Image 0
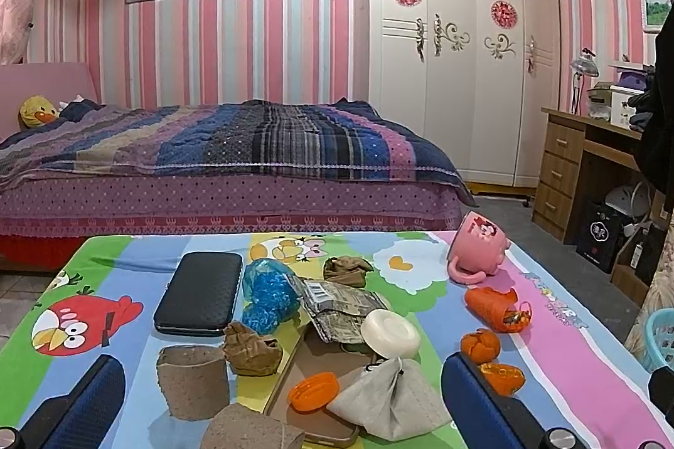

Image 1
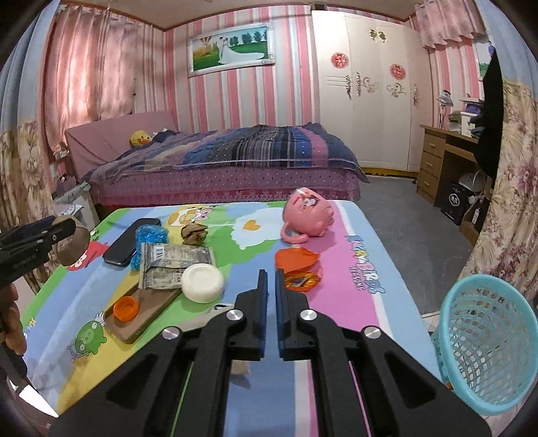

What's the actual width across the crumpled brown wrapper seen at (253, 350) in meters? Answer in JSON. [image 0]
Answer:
{"value_m": 0.051}
